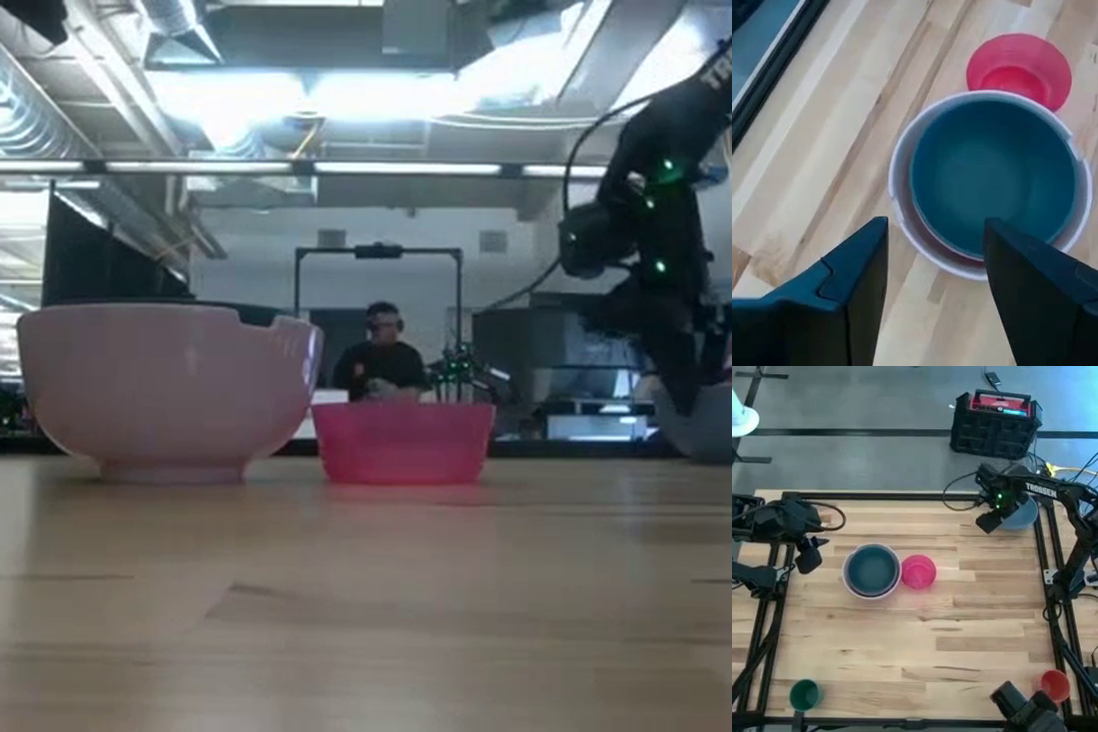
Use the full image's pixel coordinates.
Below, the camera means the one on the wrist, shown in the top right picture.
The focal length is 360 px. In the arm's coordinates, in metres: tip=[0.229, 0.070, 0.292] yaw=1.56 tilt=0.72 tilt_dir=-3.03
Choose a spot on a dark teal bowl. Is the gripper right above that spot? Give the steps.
Dark teal bowl: at (994, 183)
Going straight down, the gripper lands at: (940, 286)
Offset right in the picture ≈ 0.060 m
Offset up in the picture ≈ 0.099 m
Picture right, in the arm's axes = (cos(yaw), sin(yaw)) = (cos(1.56), sin(1.56)) = (0.011, 1.000)
Picture up, in the arm's axes = (-sin(yaw), cos(yaw)) = (-1.000, 0.011)
Move = offset right * picture right + offset up * picture up = 0.060 * (0.011, 1.000) + 0.099 * (-1.000, 0.011) = (-0.098, 0.061) m
Target = tip + move = (0.229, 0.070) + (-0.098, 0.061) = (0.131, 0.131) m
Distance to move = sqrt((-0.098)^2 + 0.061^2) = 0.115 m
Lined up (within 0.02 m)? 0.115 >= 0.02, so no
